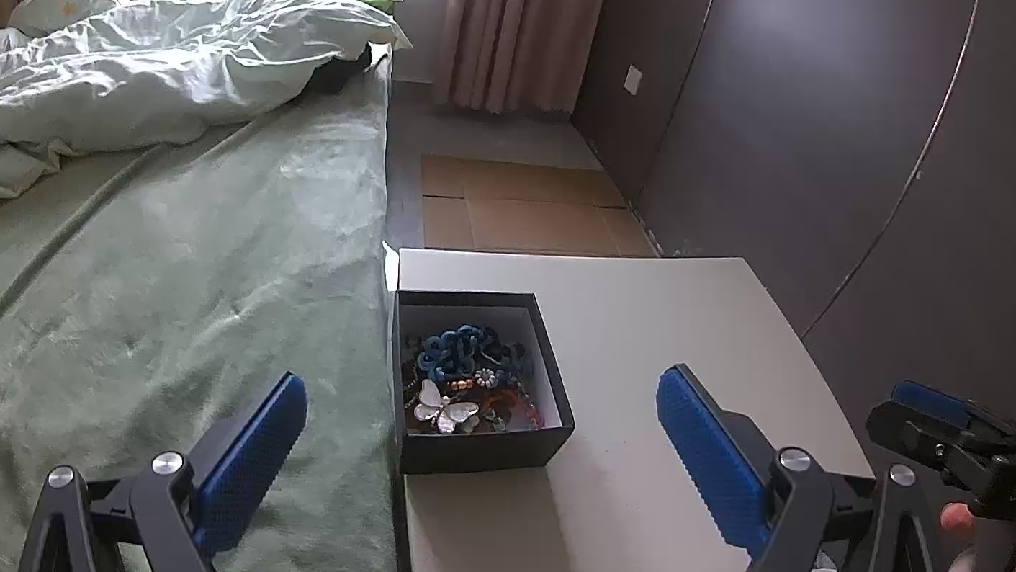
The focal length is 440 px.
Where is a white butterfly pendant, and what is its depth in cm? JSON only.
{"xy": [436, 408], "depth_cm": 27.3}
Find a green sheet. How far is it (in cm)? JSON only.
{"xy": [116, 307], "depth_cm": 29.6}
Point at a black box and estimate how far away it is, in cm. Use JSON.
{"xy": [420, 313], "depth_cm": 32.2}
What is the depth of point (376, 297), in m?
0.40
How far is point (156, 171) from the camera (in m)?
0.46
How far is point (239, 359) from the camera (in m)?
0.30
